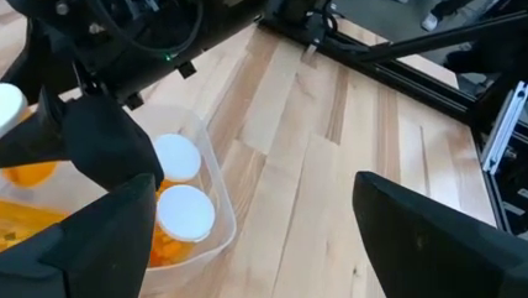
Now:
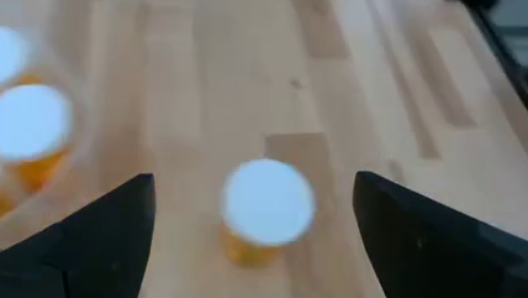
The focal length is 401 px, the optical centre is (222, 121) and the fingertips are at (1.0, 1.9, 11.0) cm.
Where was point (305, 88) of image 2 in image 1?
[361, 278]
